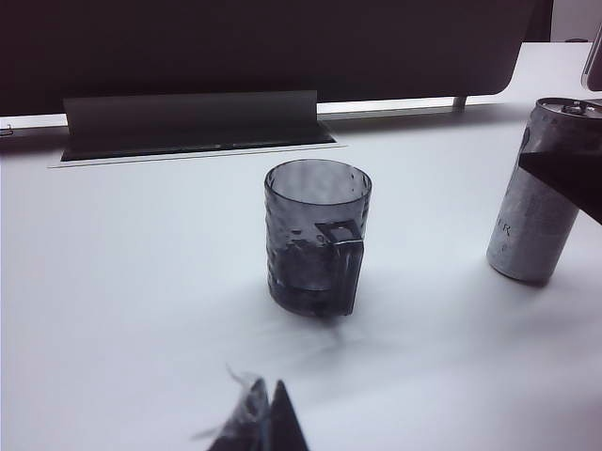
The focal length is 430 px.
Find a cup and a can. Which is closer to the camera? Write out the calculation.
Cup: pixel (314, 232), depth ≈ 28.1 cm
Can: pixel (536, 218), depth ≈ 34.1 cm
Comparison: 28.1 < 34.1
Closer: cup
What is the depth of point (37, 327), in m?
0.301
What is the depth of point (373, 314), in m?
0.328
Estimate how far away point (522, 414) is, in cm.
25.8
